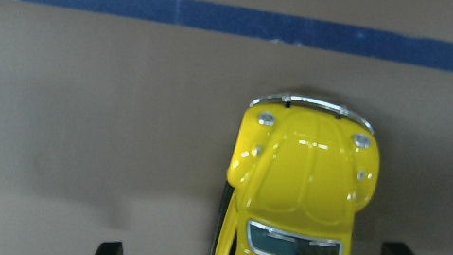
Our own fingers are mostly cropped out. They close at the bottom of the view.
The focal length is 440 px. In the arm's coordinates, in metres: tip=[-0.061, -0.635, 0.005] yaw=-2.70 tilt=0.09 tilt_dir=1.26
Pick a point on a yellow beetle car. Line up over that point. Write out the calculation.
Yellow beetle car: pixel (304, 170)
Going straight down, the gripper lands at: (249, 253)
Error right in the image ~ 0.016 m
Error up in the image ~ 0.040 m
Image right, in the arm's axes = (cos(yaw), sin(yaw)) = (cos(-2.70), sin(-2.70)) = (-0.904, -0.427)
Image up, in the arm's axes = (-sin(yaw), cos(yaw)) = (0.427, -0.904)
Move = error right * image right + error up * image up = 0.016 * (-0.904, -0.427) + 0.040 * (0.427, -0.904) = (0.003, -0.043) m
New position = tip + move = (-0.061, -0.635) + (0.003, -0.043) = (-0.058, -0.678) m
Distance to move = sqrt(0.003**2 + (-0.043)**2) = 0.043 m
Lined up already (within 0.02 m)? 0.043 >= 0.02, so no
